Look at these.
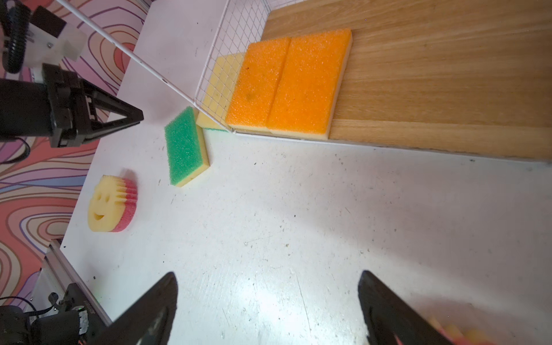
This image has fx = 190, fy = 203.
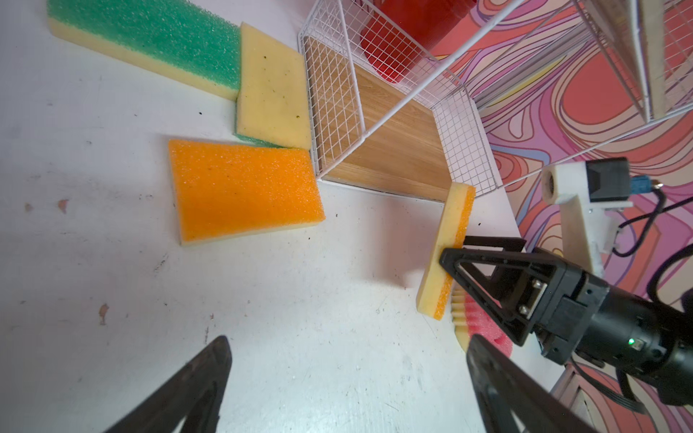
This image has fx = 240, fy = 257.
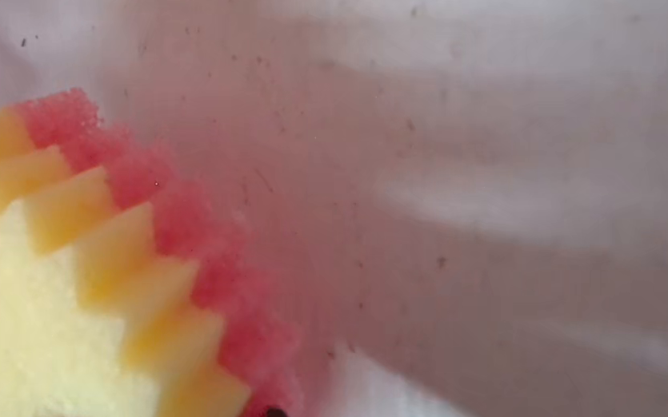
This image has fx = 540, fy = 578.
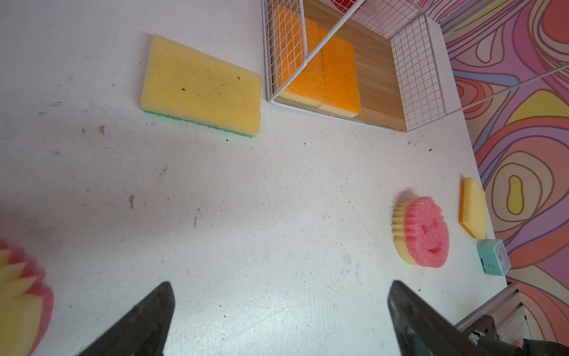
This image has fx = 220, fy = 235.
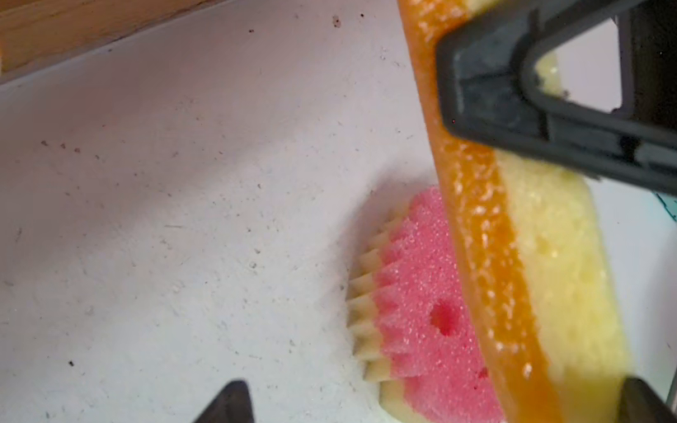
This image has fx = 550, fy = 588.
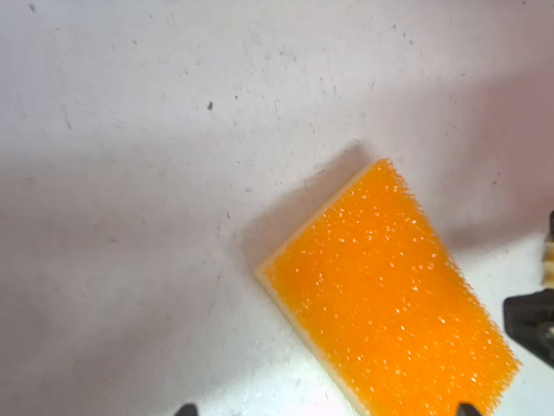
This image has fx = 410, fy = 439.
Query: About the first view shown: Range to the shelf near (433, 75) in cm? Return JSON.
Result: {"estimate_cm": 17.7}
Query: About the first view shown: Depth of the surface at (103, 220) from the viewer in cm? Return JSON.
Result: {"estimate_cm": 35.4}
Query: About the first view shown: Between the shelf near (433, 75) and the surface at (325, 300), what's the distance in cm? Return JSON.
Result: {"estimate_cm": 22.2}
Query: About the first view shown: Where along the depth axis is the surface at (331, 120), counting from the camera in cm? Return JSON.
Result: {"estimate_cm": 20.8}
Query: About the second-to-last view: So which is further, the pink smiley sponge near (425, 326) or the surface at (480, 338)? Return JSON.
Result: {"estimate": "pink smiley sponge near (425, 326)"}
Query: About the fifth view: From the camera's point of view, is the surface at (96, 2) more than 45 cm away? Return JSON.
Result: {"estimate": false}
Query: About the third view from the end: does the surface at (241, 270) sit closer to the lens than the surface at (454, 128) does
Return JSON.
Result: {"estimate": true}
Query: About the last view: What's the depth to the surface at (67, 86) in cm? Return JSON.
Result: {"estimate_cm": 14.9}
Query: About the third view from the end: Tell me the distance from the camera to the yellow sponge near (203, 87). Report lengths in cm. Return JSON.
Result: {"estimate_cm": 22.1}
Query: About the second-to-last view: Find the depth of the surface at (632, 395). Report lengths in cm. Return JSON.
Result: {"estimate_cm": 8.8}
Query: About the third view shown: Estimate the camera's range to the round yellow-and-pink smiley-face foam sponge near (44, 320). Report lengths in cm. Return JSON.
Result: {"estimate_cm": 7.6}
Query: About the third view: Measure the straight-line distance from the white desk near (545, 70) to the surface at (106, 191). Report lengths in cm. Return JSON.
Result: {"estimate_cm": 6.8}
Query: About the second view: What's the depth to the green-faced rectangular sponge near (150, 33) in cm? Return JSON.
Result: {"estimate_cm": 18.2}
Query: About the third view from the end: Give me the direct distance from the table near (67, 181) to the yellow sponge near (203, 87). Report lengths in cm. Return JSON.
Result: {"estimate_cm": 13.7}
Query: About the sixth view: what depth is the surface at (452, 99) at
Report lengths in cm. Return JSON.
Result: {"estimate_cm": 20.8}
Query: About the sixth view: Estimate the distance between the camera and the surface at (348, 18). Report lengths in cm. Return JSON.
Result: {"estimate_cm": 19.1}
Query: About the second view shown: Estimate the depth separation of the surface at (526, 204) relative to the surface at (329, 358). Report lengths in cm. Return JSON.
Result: {"estimate_cm": 47.1}
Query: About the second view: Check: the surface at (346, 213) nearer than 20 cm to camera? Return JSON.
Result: {"estimate": false}
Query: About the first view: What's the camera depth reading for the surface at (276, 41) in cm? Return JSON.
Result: {"estimate_cm": 25.5}
